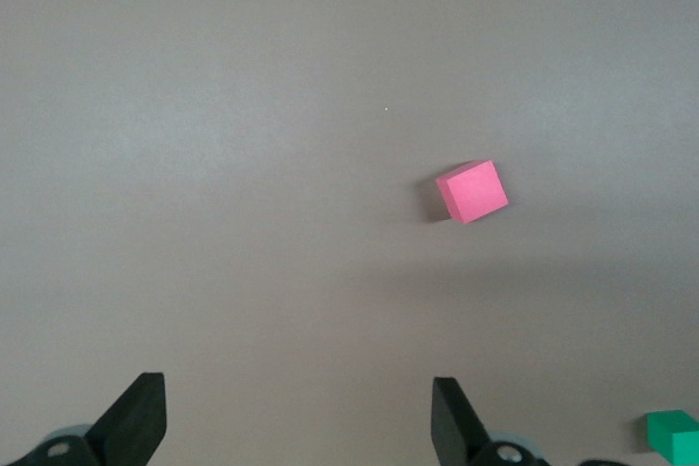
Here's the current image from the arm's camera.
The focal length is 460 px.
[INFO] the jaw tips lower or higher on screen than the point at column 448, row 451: higher
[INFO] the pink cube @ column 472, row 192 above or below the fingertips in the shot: above
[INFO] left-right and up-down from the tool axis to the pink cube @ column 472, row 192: right: 185mm / up: 75mm
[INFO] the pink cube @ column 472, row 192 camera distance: 550mm
